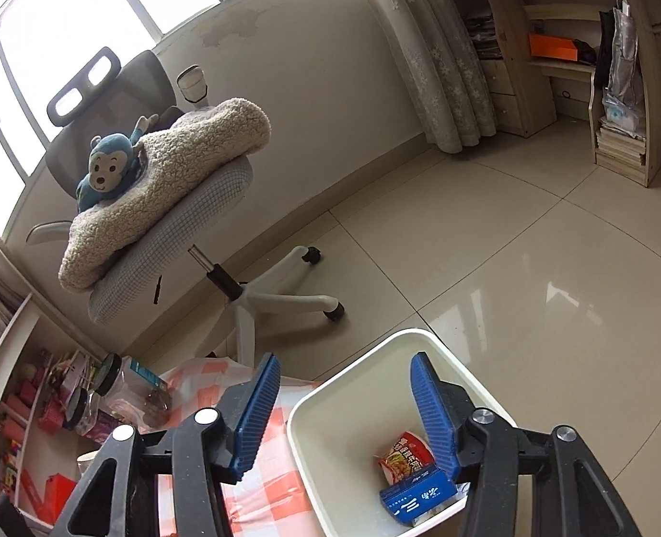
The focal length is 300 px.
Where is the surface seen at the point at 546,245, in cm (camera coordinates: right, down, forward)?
(56.1, -7.0, 62.1)

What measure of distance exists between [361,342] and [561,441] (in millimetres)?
684

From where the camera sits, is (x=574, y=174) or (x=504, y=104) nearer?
(x=574, y=174)

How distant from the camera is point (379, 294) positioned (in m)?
0.810

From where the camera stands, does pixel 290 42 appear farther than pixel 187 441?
Yes

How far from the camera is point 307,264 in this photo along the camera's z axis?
1.098m

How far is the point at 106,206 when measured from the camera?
45.9cm

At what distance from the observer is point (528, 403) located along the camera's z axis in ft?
1.360

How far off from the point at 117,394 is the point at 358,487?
1.489 feet

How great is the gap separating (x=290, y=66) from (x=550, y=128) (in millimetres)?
1168

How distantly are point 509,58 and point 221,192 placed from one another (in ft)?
3.829

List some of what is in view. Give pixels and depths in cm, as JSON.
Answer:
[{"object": "red packet", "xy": [405, 453], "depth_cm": 42.9}, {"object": "bin", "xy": [309, 453], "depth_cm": 32.2}]

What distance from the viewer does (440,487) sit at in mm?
333

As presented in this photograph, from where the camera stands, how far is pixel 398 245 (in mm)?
915

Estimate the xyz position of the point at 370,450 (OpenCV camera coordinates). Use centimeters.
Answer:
(6.9, 32.7, 45.6)

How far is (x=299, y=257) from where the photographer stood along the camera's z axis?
102.3 cm

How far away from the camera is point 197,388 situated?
1.606 feet

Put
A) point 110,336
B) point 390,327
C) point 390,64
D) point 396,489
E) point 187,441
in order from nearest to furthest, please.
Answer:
point 187,441 < point 396,489 < point 390,327 < point 390,64 < point 110,336
